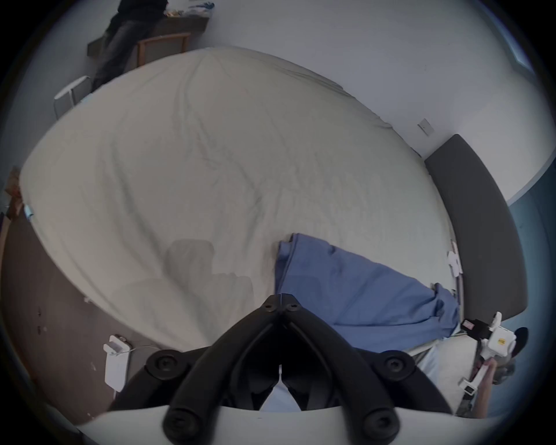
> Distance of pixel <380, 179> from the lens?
429 millimetres
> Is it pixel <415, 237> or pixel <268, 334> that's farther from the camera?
pixel <415, 237>
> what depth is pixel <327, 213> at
271 millimetres
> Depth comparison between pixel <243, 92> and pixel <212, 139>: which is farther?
pixel <243, 92>
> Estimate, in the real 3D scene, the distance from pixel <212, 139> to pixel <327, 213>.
235 millimetres
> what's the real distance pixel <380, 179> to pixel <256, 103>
415 millimetres
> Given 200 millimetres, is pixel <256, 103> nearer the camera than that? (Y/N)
N
